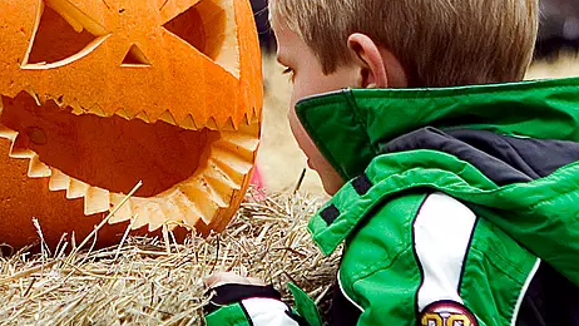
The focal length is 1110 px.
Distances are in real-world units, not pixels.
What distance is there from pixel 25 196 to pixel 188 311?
47cm

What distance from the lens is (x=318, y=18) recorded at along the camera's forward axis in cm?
180

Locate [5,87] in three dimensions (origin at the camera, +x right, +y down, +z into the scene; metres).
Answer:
(-0.51, -0.14, 2.01)

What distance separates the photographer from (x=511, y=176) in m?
1.56

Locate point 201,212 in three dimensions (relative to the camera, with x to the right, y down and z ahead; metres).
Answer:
(-0.17, 0.10, 2.16)

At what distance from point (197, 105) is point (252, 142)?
21 cm

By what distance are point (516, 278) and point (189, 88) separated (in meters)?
0.78

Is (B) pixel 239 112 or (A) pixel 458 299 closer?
(A) pixel 458 299

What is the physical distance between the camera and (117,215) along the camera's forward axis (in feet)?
6.77

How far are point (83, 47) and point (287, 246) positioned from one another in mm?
559

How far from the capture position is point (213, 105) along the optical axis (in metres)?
2.13

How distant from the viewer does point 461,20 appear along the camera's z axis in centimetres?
172

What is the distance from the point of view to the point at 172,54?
2061mm

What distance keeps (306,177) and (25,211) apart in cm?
148

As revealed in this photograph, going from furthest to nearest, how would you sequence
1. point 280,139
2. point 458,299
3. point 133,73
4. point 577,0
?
point 577,0
point 280,139
point 133,73
point 458,299

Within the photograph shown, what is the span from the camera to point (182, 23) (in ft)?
7.41

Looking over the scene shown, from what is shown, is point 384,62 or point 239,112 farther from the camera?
point 239,112

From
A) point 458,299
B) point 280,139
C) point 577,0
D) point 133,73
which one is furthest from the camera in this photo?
point 577,0

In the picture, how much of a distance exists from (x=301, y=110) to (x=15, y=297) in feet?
1.73

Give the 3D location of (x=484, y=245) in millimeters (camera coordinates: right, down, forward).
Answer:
(273, 115, 1555)

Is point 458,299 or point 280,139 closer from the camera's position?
point 458,299

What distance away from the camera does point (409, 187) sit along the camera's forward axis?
62.5 inches

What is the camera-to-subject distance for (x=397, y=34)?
68.4 inches
